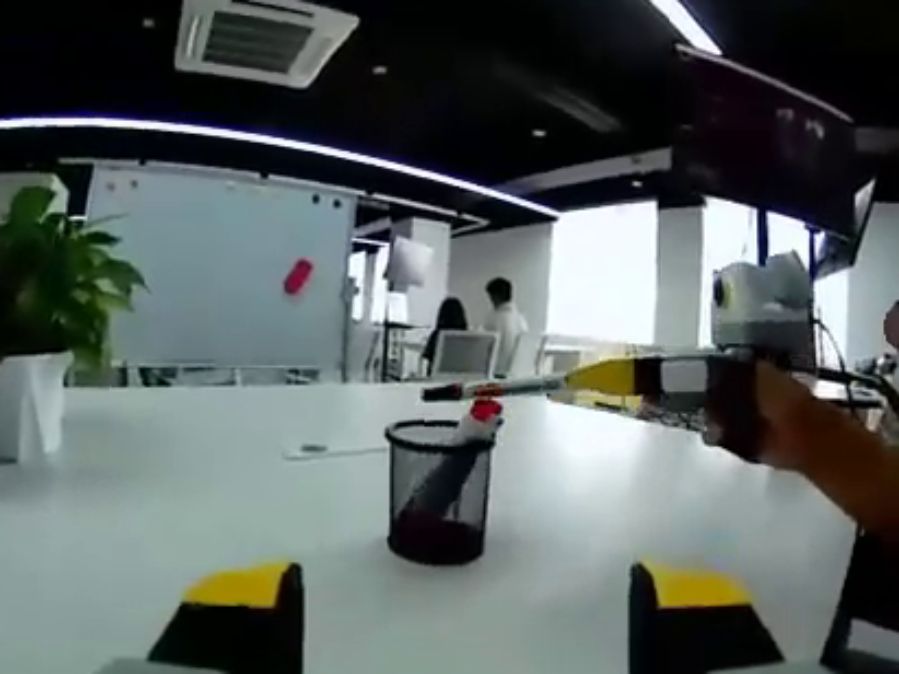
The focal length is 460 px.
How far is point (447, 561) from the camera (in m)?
0.338
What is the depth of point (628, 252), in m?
4.827
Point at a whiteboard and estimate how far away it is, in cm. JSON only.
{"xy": [213, 239], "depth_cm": 122.4}
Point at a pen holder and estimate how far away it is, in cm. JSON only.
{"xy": [440, 475], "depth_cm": 32.9}
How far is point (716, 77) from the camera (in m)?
0.771
